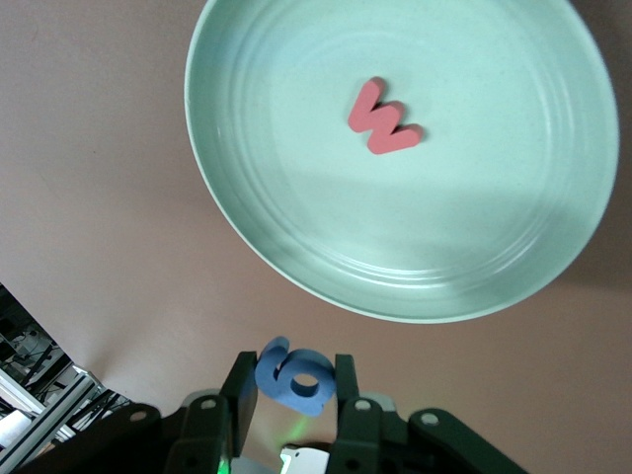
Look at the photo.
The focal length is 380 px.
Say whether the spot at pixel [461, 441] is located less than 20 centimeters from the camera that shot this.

Yep

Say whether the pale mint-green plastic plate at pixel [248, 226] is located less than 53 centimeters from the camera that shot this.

Yep

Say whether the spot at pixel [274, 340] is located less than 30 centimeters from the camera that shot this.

Yep

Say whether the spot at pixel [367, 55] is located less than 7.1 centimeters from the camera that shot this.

Nope

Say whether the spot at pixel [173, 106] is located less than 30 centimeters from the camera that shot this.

Yep

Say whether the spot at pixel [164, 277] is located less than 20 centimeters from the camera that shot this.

Nope

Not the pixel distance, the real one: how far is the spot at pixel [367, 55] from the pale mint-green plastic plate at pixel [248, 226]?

Approx. 12.7 centimeters

